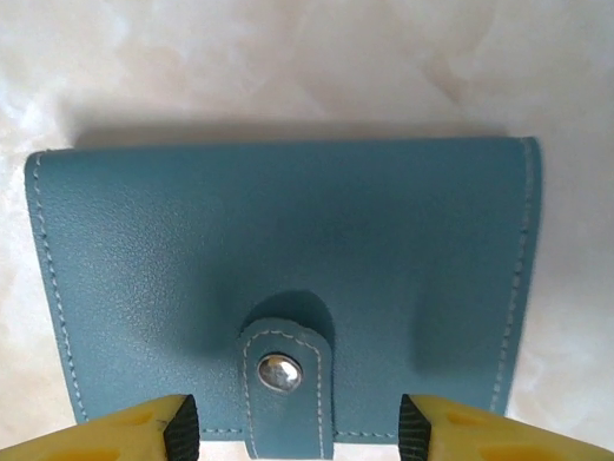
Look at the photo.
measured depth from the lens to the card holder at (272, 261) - 0.096m.
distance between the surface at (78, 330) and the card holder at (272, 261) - 0.048m.
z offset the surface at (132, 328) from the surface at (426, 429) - 0.026m.
